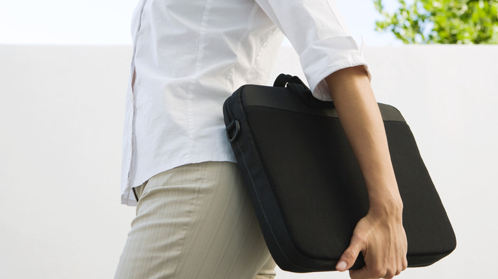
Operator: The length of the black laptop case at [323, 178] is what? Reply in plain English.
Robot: Around 16.7 inches long.
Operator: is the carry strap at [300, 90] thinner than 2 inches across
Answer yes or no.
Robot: yes
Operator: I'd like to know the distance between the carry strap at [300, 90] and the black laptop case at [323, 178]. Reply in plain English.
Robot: roughly 6.3 inches
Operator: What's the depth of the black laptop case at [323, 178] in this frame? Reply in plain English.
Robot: It's about 45.1 inches away.
